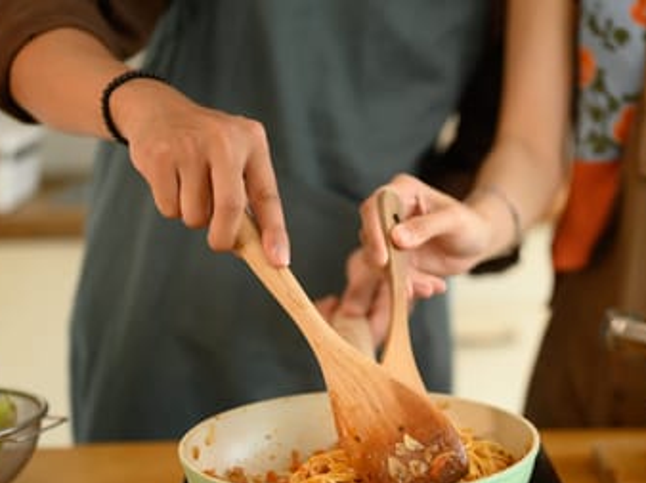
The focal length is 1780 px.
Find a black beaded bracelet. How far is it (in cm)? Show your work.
Location: (109, 94)
Endpoints: (106, 128), (136, 69)
Size in pixels = √((136 - 106)² + (128 - 69)²) = 66 px
Real size ≈ 5.3 cm
Depth = focal length × real size / size in pixels = 1780 × 5.3 / 66 = 142.9 cm
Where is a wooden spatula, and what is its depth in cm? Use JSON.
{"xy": [366, 396], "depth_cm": 134.3}
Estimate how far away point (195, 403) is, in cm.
184.9
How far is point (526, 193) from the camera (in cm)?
169.8
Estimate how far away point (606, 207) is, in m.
1.762
